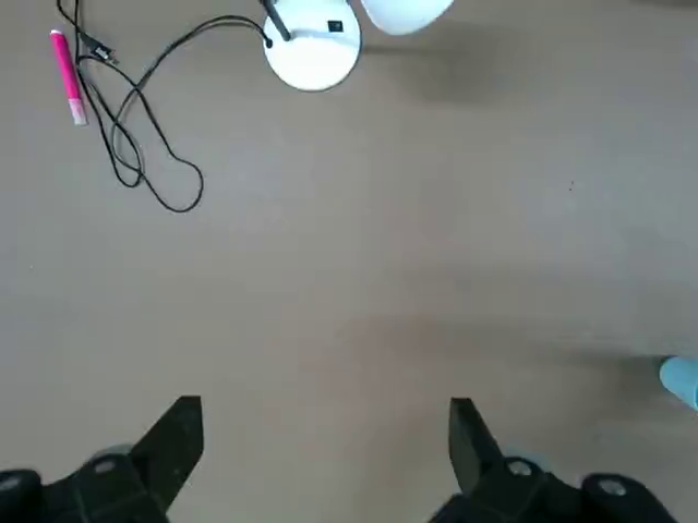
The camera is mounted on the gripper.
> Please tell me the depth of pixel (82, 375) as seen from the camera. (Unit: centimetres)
68.0 cm
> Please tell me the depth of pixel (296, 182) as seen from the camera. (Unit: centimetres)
63.5 cm
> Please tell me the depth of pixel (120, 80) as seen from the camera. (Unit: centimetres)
62.2 cm
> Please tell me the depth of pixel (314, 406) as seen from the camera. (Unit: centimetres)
67.7 cm
